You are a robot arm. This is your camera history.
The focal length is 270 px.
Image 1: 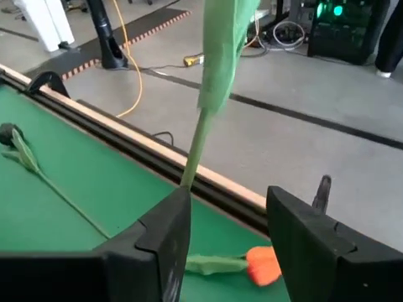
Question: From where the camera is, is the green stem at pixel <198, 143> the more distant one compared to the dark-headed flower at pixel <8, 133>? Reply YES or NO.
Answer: NO

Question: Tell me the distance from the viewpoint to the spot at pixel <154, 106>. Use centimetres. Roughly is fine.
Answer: 208 centimeters

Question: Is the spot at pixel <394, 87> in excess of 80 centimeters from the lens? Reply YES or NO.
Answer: YES

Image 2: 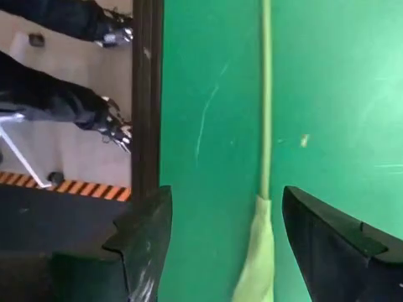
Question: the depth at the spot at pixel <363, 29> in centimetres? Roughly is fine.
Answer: 13 centimeters

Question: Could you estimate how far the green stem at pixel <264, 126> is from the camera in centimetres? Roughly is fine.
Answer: 14 centimeters

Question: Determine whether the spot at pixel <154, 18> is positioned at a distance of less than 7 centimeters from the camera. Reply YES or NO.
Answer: NO

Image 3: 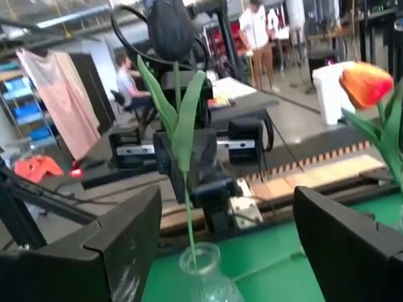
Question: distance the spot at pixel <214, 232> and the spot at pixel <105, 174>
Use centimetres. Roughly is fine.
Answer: 51 centimeters

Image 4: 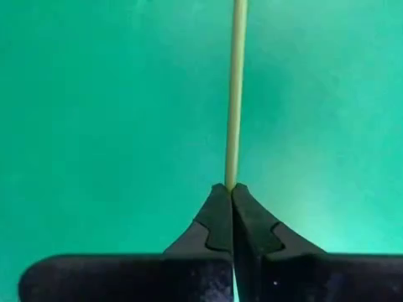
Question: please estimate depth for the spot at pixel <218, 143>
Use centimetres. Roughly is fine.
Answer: 15 centimeters

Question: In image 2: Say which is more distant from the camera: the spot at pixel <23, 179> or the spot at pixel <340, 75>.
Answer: The spot at pixel <23, 179>

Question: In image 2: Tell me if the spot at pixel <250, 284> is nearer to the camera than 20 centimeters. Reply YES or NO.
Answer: YES

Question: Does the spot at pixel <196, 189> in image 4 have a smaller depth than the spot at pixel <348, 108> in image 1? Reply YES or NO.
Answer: YES

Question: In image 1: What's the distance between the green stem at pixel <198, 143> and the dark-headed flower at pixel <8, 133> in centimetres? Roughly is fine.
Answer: 47 centimeters

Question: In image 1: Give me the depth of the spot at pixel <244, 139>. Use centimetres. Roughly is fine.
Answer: 170 centimeters

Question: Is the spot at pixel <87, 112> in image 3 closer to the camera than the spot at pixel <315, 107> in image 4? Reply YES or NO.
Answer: NO

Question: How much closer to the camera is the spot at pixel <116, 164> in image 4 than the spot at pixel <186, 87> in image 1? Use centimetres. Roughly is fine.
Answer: 208 centimeters

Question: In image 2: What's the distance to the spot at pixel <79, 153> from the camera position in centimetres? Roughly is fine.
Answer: 126 centimeters

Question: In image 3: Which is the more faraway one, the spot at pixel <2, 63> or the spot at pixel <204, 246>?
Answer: The spot at pixel <2, 63>

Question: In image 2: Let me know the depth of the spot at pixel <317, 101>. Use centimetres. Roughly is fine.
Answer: 14 centimeters

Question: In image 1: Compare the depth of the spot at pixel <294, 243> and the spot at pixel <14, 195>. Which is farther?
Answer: The spot at pixel <14, 195>

